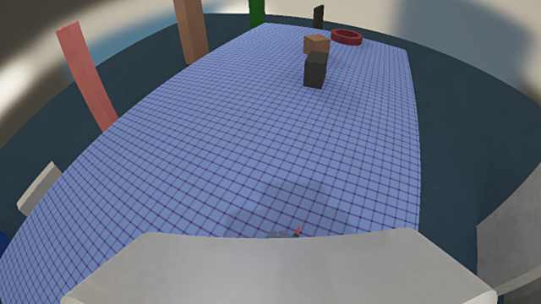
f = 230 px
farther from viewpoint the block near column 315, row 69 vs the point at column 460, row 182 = point at column 460, row 182
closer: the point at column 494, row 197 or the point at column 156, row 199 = point at column 156, row 199
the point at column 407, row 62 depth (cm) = 56
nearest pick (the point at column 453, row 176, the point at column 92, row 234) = point at column 92, row 234
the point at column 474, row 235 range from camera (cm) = 100
